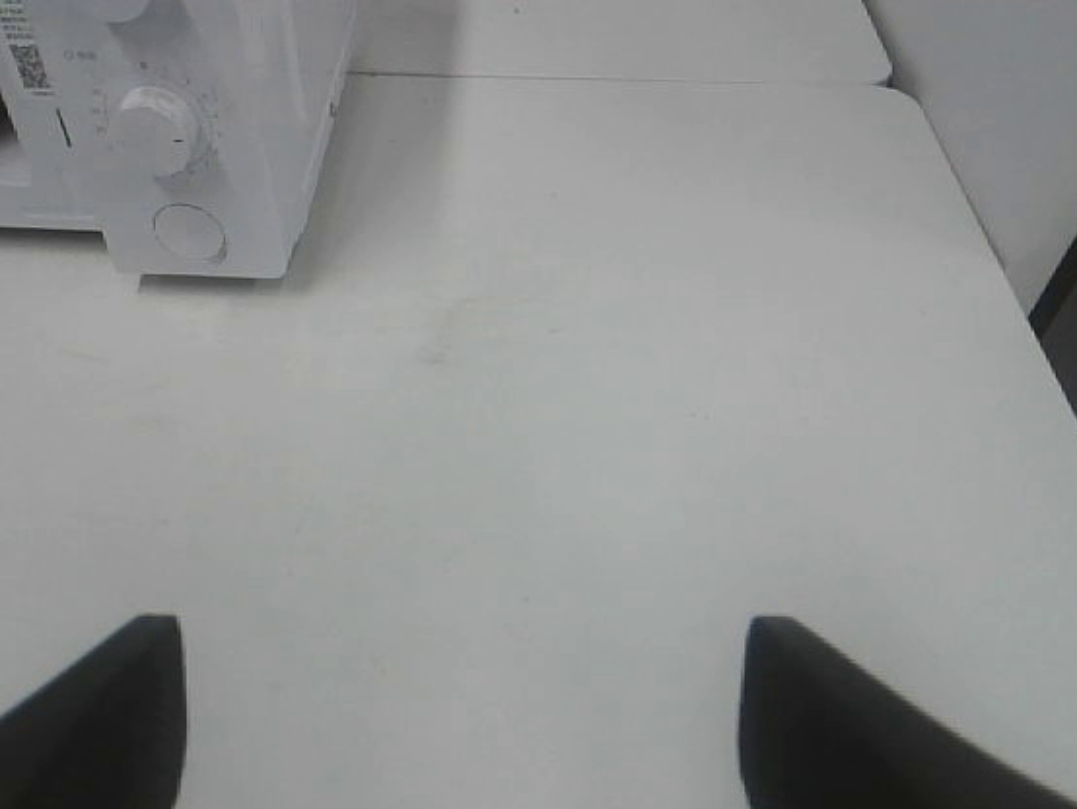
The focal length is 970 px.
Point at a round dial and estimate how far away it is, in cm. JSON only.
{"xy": [152, 127], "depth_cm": 43.9}
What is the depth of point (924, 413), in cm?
47.8
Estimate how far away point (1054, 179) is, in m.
0.540
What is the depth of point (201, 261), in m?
0.516
